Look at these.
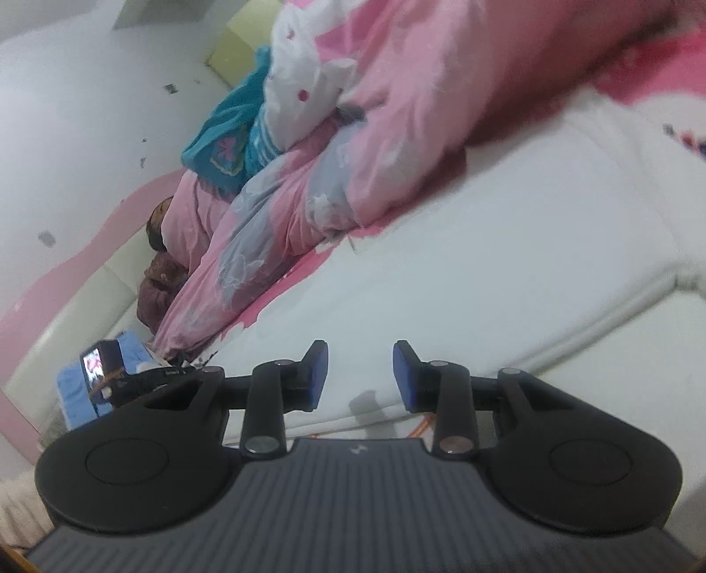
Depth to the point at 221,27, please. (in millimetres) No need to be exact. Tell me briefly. Somewhere near 2048 mm.
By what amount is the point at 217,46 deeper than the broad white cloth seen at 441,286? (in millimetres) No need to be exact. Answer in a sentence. The point at 217,46 is farther by 1570 mm.
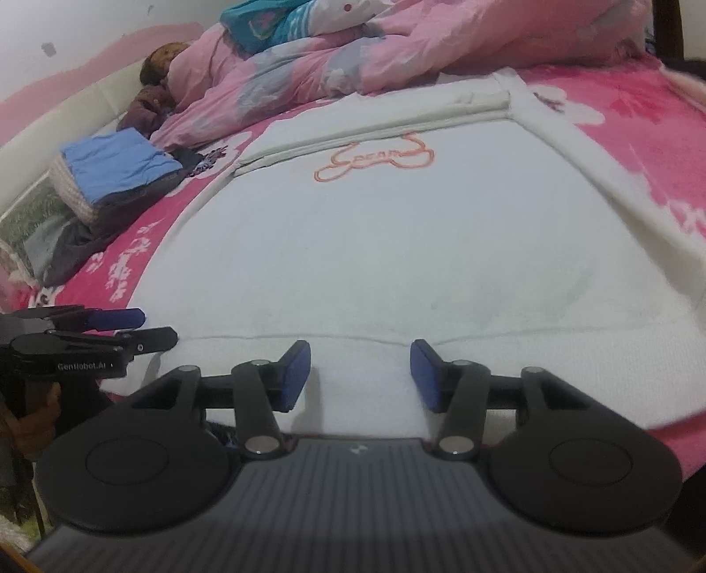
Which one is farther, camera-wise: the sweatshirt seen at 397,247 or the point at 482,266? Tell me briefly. The sweatshirt seen at 397,247, by depth.
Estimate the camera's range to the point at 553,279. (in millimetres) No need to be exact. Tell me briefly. 167 mm from the camera.
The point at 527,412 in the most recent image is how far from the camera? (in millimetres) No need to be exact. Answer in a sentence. The point at 527,412 in the most recent image sits about 68 mm away.
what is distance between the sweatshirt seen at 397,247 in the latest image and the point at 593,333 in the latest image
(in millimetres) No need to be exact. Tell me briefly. 142 mm or so.
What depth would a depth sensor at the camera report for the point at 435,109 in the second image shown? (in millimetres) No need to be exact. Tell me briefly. 399 mm or so.
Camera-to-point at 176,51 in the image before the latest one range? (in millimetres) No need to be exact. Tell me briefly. Approximately 1738 mm.
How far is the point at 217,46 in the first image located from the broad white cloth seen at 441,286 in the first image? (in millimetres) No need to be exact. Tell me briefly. Close to 2488 mm.
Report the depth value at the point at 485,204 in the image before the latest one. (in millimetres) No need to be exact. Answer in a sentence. I'd say 219 mm.
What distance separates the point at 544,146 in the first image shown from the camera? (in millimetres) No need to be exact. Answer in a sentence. The depth is 207 mm.
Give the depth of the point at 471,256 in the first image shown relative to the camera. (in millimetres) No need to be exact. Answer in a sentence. The camera is 190 mm from the point at 471,256 in the first image shown.
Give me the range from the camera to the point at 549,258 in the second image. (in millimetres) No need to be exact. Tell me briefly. 179 mm from the camera.
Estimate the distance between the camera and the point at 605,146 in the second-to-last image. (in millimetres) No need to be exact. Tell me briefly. Somewhere near 148 mm.
